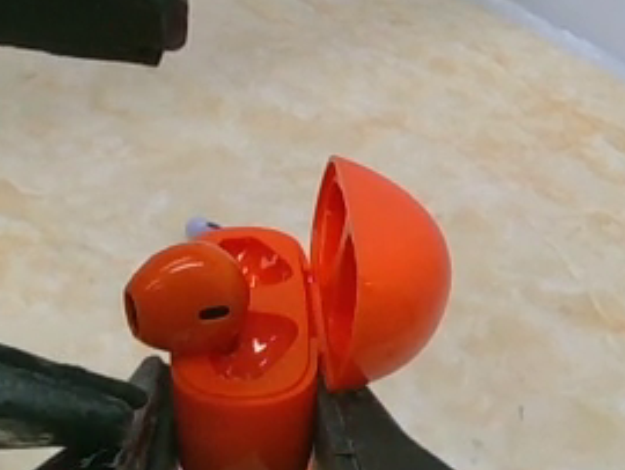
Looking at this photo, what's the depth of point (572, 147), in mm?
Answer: 605 millimetres.
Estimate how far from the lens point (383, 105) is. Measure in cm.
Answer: 61 centimetres.
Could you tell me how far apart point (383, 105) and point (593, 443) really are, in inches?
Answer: 11 inches.
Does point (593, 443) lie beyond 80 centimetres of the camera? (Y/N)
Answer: N.
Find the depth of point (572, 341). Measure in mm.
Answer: 449 millimetres.
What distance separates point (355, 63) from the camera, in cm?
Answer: 66 centimetres.
